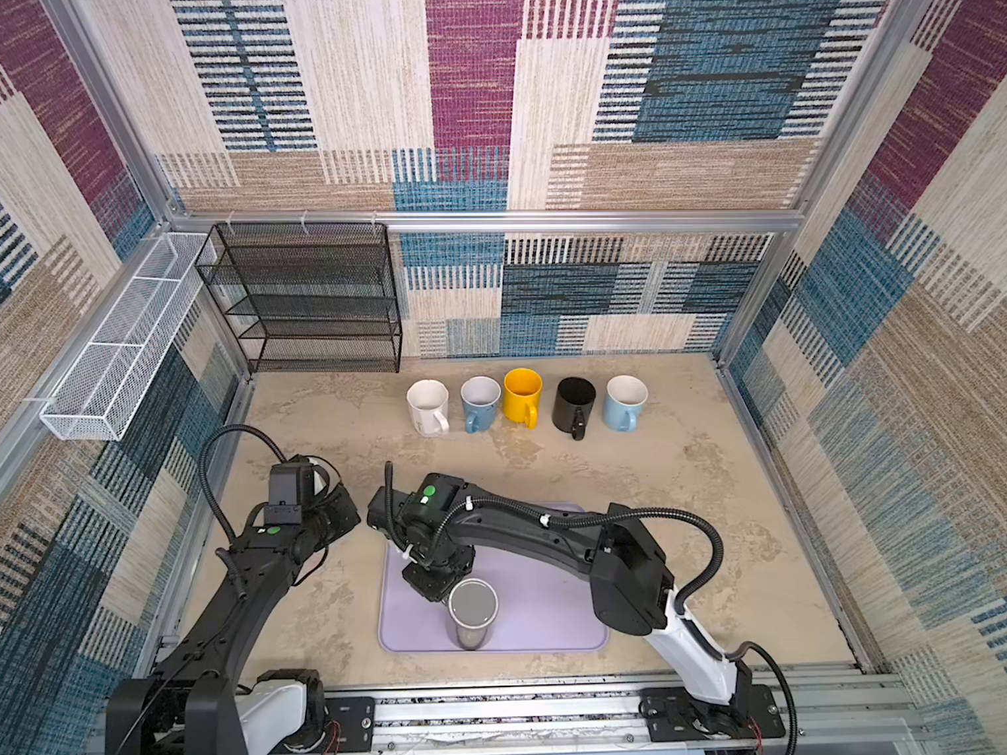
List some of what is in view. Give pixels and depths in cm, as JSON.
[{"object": "yellow mug", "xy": [522, 389], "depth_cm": 104.7}, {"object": "black mug", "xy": [573, 400], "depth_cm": 102.4}, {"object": "teal dotted floral mug", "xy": [480, 394], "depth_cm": 107.0}, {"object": "aluminium base rail", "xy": [559, 734], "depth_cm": 74.3}]
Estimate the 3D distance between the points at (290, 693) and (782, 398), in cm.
105.6
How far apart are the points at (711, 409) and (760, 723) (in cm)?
62.2
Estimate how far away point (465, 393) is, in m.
1.047
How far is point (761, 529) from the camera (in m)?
0.948
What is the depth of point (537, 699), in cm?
78.4
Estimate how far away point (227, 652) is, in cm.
45.6
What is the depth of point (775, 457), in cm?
108.9
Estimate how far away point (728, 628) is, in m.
0.837
